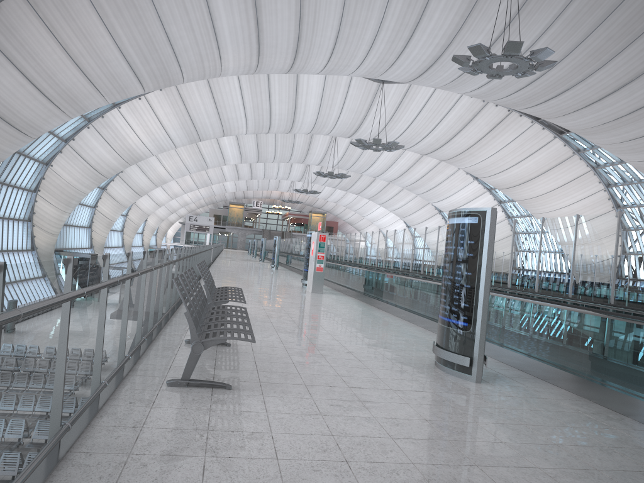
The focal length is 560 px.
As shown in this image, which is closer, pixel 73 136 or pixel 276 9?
pixel 276 9

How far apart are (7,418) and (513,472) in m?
2.80

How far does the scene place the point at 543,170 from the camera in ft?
156

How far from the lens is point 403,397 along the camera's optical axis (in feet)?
16.4

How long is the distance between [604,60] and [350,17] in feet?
42.6

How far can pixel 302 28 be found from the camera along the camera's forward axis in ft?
87.6

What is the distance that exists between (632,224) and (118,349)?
6.67 m

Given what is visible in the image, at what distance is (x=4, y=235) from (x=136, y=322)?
37.8 m

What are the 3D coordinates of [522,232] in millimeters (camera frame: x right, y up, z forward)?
(3736, 170, 10369)

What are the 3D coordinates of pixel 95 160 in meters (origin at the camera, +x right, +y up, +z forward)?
(-17.44, 6.23, 43.03)

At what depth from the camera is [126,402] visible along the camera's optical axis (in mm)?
4065

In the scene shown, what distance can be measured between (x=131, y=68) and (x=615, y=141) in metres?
28.5

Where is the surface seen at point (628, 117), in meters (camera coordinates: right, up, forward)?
(17.35, 6.99, 31.56)

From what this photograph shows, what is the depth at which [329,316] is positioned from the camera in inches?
426

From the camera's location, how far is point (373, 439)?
149 inches

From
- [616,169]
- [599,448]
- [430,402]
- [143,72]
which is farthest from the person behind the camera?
[616,169]

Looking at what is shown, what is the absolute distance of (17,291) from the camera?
240cm

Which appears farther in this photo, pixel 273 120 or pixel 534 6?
pixel 273 120

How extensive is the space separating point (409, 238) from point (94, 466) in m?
14.5

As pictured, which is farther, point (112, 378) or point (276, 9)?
point (276, 9)

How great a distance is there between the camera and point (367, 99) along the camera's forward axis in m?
43.4

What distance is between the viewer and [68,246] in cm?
5293

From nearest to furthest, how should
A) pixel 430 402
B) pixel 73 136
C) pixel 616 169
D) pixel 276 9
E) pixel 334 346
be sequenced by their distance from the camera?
pixel 430 402 → pixel 334 346 → pixel 276 9 → pixel 73 136 → pixel 616 169
